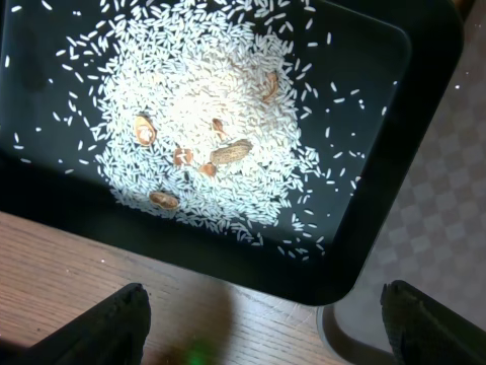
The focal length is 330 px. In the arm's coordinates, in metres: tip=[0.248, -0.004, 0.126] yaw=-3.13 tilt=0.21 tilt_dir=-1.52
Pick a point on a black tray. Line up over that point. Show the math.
Black tray: at (398, 35)
Where the gripper would land: (263, 185)
Offset right in the picture ≈ 0.081 m
Offset up in the picture ≈ 0.095 m
Picture right, in the arm's axes = (cos(yaw), sin(yaw)) = (cos(-3.13), sin(-3.13)) = (-1.000, -0.012)
Picture up, in the arm's axes = (-sin(yaw), cos(yaw)) = (0.012, -1.000)
Move = offset right * picture right + offset up * picture up = 0.081 * (-1.000, -0.012) + 0.095 * (0.012, -1.000) = (-0.080, -0.096) m
New position = tip + move = (0.248, -0.004) + (-0.080, -0.096) = (0.168, -0.100) m
Distance to move = sqrt((-0.080)^2 + (-0.096)^2) = 0.125 m
Lined up to begin with (within 0.02 m)? 0.125 >= 0.02, so no
